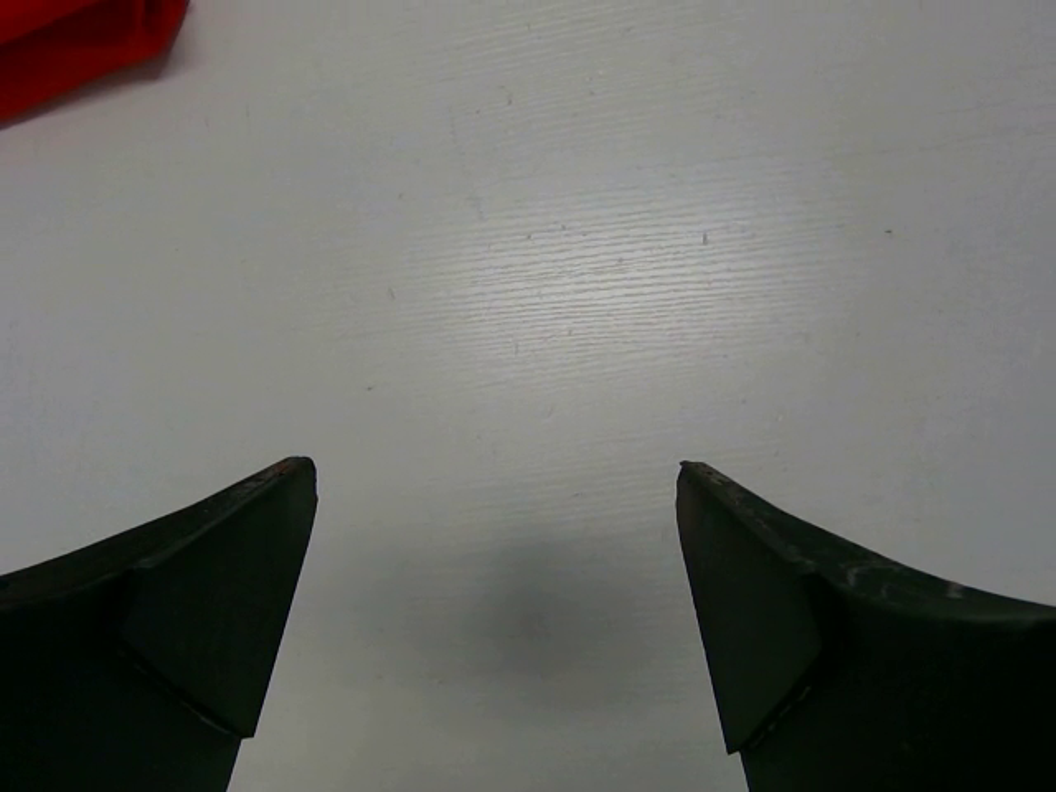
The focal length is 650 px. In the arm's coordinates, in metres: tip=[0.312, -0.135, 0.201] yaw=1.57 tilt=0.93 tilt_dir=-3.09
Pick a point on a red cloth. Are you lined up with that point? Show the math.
Red cloth: at (60, 45)
Spot straight below the gripper: (532, 450)
Offset right in the image ≈ -0.245 m
Offset up in the image ≈ 0.210 m
Image right, in the arm's axes = (cos(yaw), sin(yaw)) = (cos(1.57), sin(1.57)) = (0.001, 1.000)
Image up, in the arm's axes = (-sin(yaw), cos(yaw)) = (-1.000, 0.001)
Move = offset right × image right + offset up × image up = -0.245 × (0.001, 1.000) + 0.210 × (-1.000, 0.001) = (-0.210, -0.245) m
New position = tip + move = (0.312, -0.135) + (-0.210, -0.245) = (0.102, -0.380) m
Distance to move = √((-0.210)² + (-0.245)²) = 0.323 m
Lined up (within 0.02 m)? 0.323 ≥ 0.02, so no
